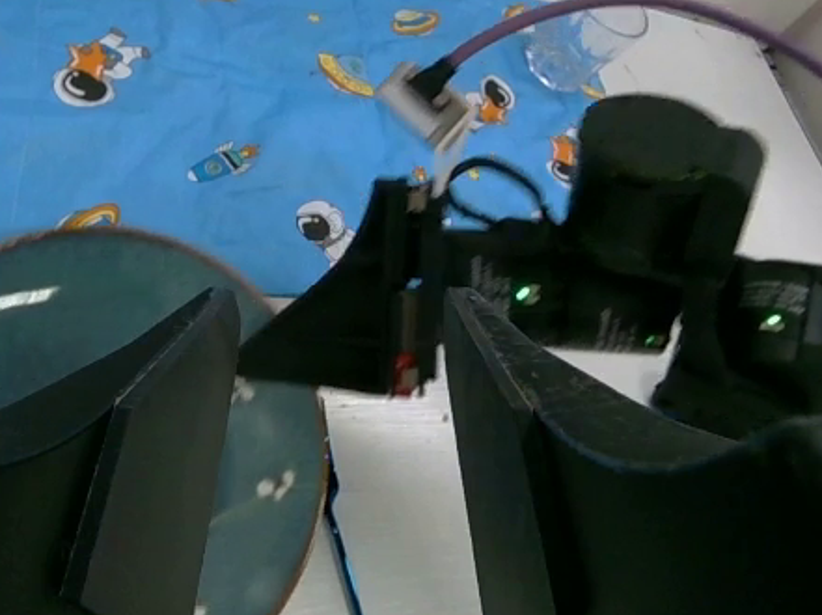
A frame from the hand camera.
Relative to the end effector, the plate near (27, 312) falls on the left.
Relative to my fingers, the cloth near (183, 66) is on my left.
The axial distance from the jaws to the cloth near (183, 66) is 13 inches.
